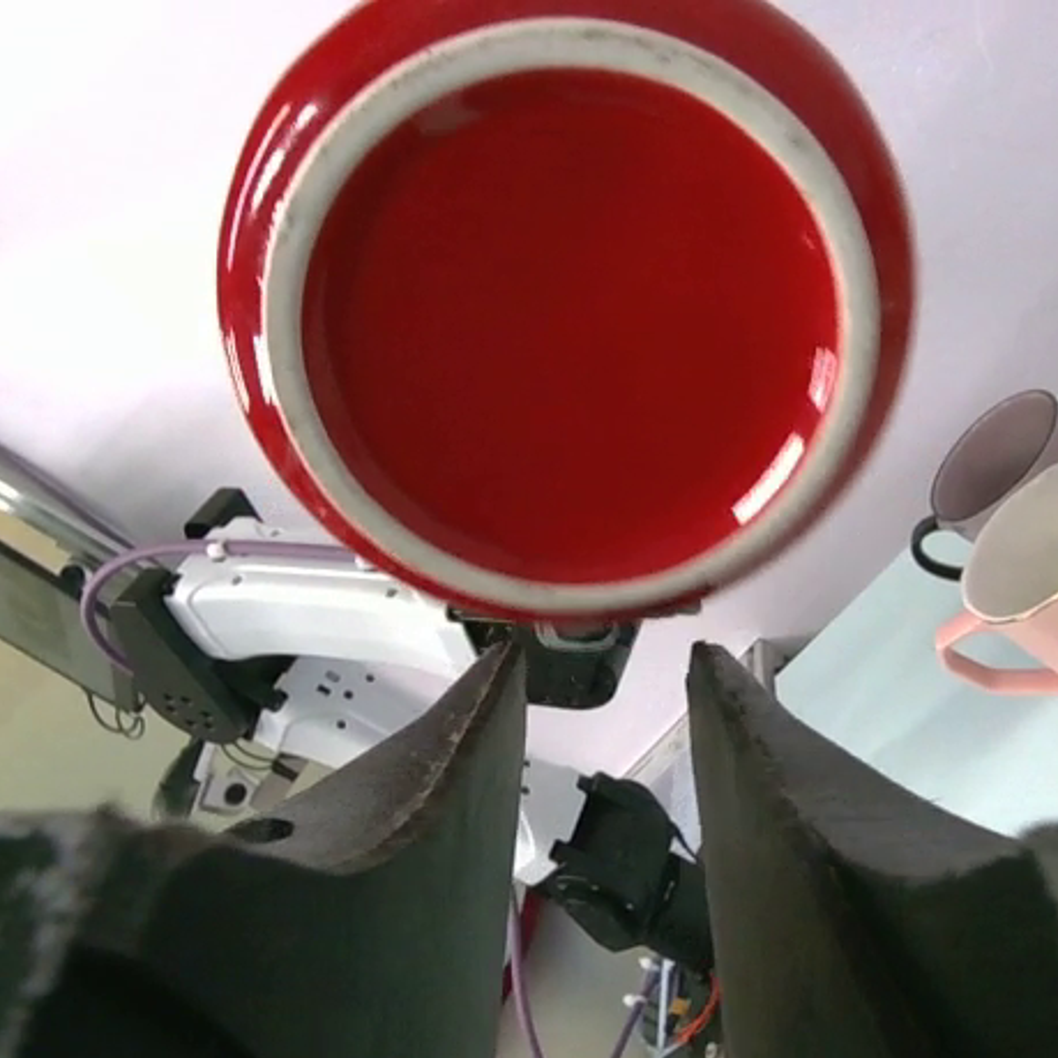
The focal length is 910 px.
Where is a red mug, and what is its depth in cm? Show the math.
Position in the image: (565, 259)
Opposite edges: (220, 311), (911, 311)
Size in the image = 911 − 220 = 691 px
Real size ≈ 8.3 cm
Depth = focal length × real size / size in the image = 910 × 8.3 / 691 = 10.9 cm
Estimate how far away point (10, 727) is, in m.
1.26
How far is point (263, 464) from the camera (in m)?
0.82
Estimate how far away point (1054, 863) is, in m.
0.03
